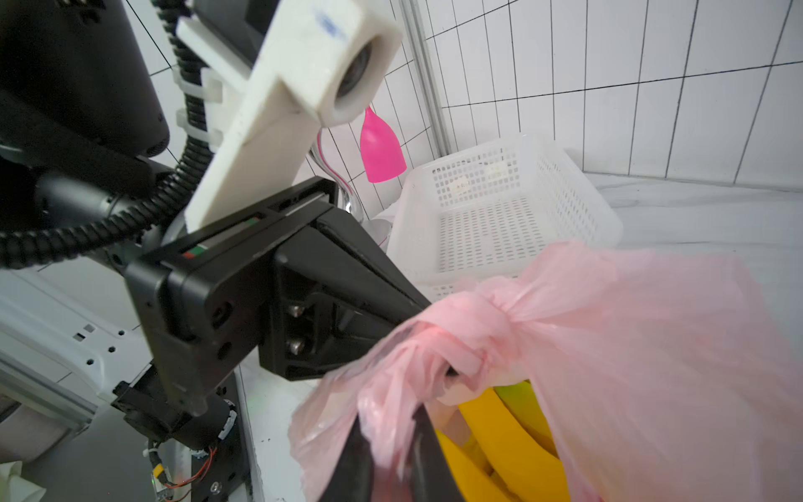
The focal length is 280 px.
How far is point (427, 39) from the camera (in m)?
0.735
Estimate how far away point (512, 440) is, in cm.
21.2
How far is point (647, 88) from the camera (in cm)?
44.2
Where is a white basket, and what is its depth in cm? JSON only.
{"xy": [506, 197], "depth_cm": 58.8}
